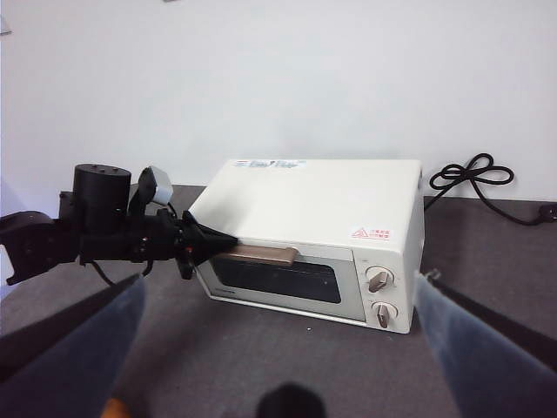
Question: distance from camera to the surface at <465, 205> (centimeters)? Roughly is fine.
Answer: The camera is separated from the surface at <465, 205> by 81 centimeters.

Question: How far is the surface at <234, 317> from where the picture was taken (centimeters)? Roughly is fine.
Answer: The surface at <234, 317> sits 72 centimeters from the camera.

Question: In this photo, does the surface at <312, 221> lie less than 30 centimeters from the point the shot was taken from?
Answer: no

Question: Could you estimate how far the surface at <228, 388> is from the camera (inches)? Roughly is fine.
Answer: The surface at <228, 388> sits 24 inches from the camera.

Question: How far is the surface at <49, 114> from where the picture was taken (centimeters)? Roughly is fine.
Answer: From the viewpoint of this photo, the surface at <49, 114> is 111 centimeters away.

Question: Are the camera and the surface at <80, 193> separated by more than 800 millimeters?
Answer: no

